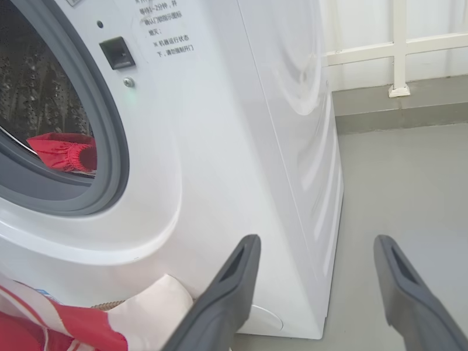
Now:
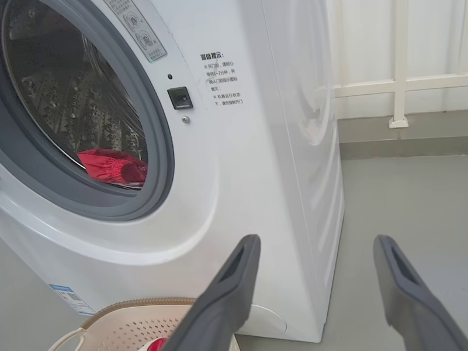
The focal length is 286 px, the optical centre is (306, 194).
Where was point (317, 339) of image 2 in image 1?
[318, 335]
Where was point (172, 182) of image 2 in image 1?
[129, 166]
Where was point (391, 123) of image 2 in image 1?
[391, 92]
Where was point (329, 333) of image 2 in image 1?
[331, 328]
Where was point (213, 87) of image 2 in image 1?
[151, 30]
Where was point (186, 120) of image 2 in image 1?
[130, 83]
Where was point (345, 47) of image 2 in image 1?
[336, 8]
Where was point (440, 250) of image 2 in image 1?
[451, 229]
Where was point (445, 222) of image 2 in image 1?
[454, 197]
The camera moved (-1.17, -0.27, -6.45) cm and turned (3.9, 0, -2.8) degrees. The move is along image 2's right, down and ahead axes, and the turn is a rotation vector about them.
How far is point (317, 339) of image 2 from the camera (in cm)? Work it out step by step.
In image 1: (318, 335)
Lens distortion: small
With the camera's turn undone = (318, 335) rotated by (-3.9, 0, 2.8) degrees = (311, 361)
Parallax in y = 361 - 339 = 22 px
Pixels from centre = 361 - 194 = 167 px
Depth = (focal length × move down - pixels from centre × move ahead) / parallax = (286 × (-0.27) - 167 × (-6.45)) / 22 = (-77.22 - (-1077.15)) / 22 = 999.93 / 22 = 45.5 cm
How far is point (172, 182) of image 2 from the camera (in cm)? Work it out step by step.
In image 1: (129, 166)
Lens distortion: small
With the camera's turn undone = (129, 166) rotated by (-3.9, 0, 2.8) degrees = (131, 177)
Parallax in x = 131 - 172 = -41 px
Pixels from centre = 131 - 306 = -175 px
Depth = (focal length × move right - pixels from centre × move ahead) / parallax = (286 × (-1.17) - (-175) × (-6.45)) / (-41) = (-334.62 - 1128.75) / (-41) = -1463.37 / (-41) = 35.7 cm
